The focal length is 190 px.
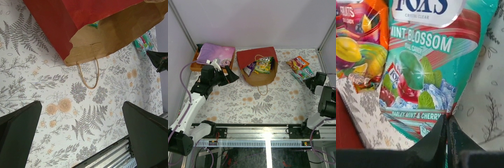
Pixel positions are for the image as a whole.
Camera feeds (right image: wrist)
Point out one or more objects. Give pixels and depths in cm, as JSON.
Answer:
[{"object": "teal packet", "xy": [432, 51], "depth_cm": 14.6}]

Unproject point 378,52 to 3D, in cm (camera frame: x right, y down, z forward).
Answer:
(-4.4, -3.3, 21.4)

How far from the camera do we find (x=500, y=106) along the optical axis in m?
0.14

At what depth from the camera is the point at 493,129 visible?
148 mm

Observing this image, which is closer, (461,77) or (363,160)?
(363,160)

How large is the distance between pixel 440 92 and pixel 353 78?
0.14 m

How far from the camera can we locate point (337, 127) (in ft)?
1.18

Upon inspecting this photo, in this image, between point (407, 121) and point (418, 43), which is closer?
point (418, 43)

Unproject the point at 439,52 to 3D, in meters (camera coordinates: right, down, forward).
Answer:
(0.015, -0.023, 0.140)

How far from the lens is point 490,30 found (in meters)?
0.14

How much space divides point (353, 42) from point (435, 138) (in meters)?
0.18

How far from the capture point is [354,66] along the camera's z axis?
0.777ft

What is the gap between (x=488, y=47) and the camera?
14.0 cm

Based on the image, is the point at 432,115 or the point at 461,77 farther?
the point at 432,115

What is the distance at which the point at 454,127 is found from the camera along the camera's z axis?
10.9cm

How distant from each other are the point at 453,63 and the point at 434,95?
33mm

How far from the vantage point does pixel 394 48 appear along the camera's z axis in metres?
0.19
